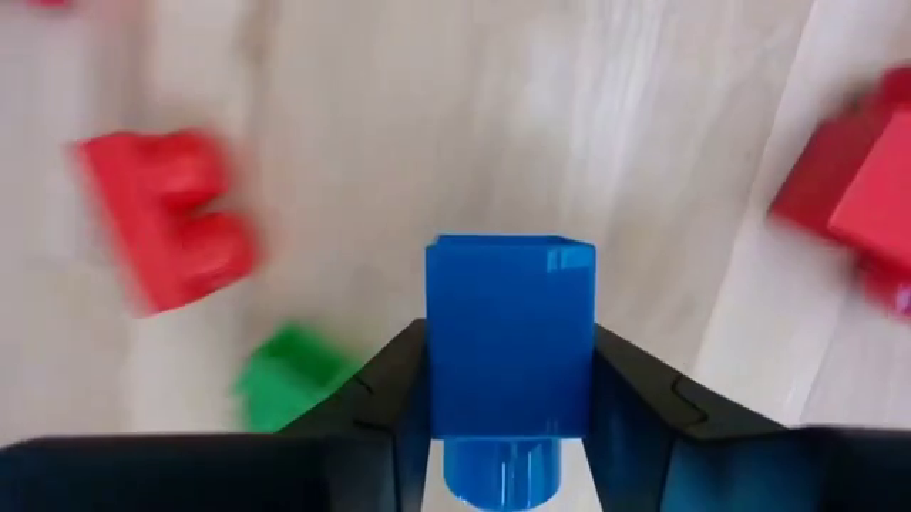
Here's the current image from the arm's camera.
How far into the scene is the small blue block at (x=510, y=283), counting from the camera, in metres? About 0.084 metres from the camera.
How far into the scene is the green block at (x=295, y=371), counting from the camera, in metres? About 0.169 metres from the camera.
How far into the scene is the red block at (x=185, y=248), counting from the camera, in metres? About 0.161 metres from the camera.
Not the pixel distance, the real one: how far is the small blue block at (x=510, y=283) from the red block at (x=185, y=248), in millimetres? Just about 131 millimetres.
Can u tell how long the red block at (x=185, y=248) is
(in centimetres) 5.9 centimetres.
